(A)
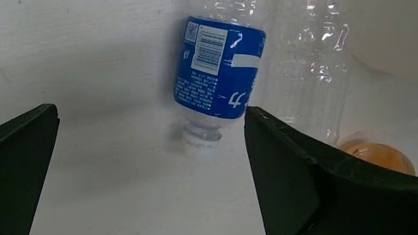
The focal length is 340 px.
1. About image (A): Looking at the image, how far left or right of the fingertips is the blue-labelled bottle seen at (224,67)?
right by 0.05 m
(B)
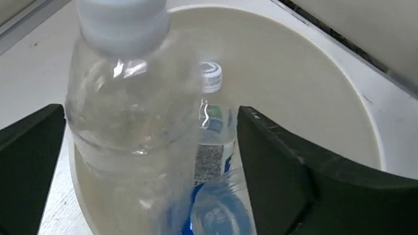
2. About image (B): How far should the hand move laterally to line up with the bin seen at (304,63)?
right by 0.11 m
